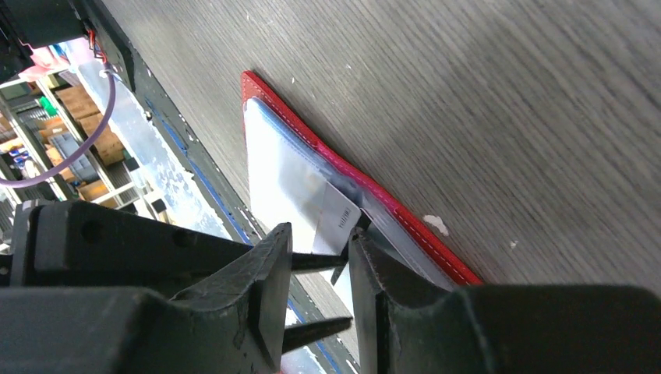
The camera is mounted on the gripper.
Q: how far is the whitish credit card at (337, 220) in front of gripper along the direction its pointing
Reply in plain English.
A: Around 7 millimetres forward.
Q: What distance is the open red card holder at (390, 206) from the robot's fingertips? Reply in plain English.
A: The gap is 35 millimetres.
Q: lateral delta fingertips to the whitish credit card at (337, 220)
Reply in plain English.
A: Roughly 8 millimetres to the right for the whitish credit card at (337, 220).
